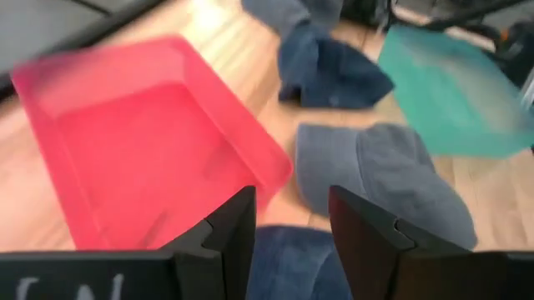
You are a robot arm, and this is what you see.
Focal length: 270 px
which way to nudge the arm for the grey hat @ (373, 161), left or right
My answer: right.

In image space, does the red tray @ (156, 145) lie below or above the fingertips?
The red tray @ (156, 145) appears above the fingertips in the image.

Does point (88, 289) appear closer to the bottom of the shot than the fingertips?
Yes.

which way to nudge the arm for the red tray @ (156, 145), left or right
My answer: left.

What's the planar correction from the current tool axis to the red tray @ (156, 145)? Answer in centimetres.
To center the red tray @ (156, 145) on the tool axis, the gripper moves 14.5 centimetres to the left and 4.6 centimetres down.

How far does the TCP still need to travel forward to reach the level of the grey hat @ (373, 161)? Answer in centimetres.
It's 21.5 centimetres.

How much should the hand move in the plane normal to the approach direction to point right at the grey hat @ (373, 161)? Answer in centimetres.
Shift 11.8 centimetres to the right and 6.9 centimetres down.

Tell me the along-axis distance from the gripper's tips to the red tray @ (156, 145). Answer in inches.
It's 8.2 inches.

